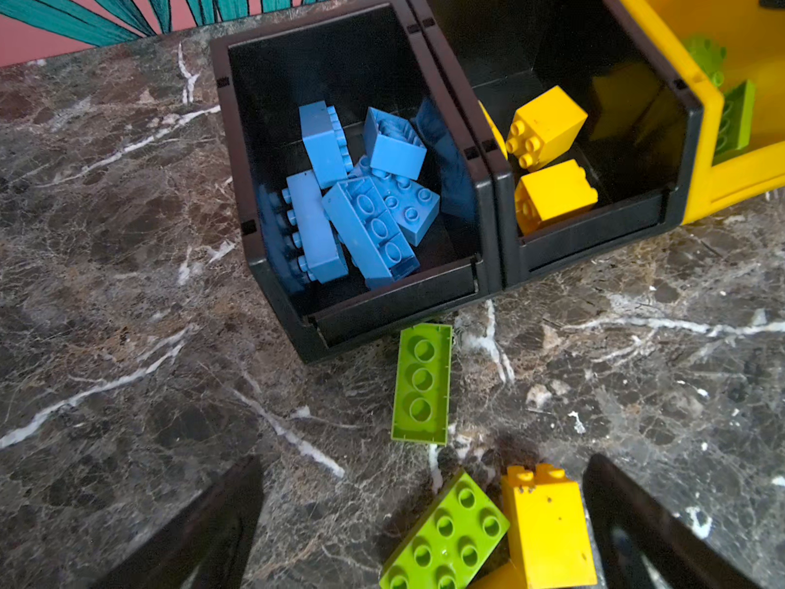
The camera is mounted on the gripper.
If I tell someone standing where the camera is to look left of the blue brick at (368, 229) to find the yellow lego at (551, 117), is that correct advice?
No.

Suppose a coordinate system puts the yellow lego at (551, 117) at a higher x than the green brick at (424, 366). Toward which image side, left or right, does x increase?
Right.

